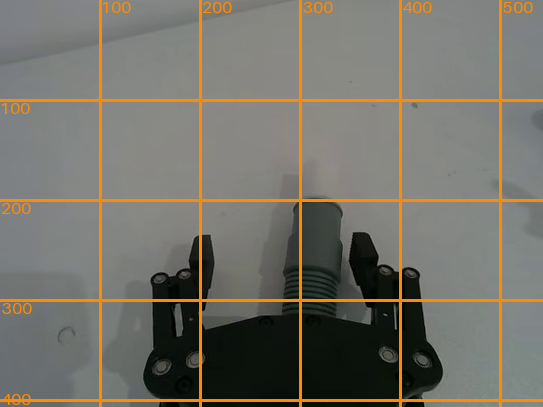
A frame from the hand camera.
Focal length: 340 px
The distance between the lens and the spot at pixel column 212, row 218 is 19.8 centimeters.
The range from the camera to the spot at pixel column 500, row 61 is 29.5 centimeters.
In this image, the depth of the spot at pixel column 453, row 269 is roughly 18.0 centimeters.
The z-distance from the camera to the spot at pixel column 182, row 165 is 21.9 centimeters.
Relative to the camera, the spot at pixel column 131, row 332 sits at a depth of 16.8 centimeters.
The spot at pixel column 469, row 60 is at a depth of 29.0 centimeters.
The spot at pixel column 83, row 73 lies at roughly 28.4 centimeters from the camera.
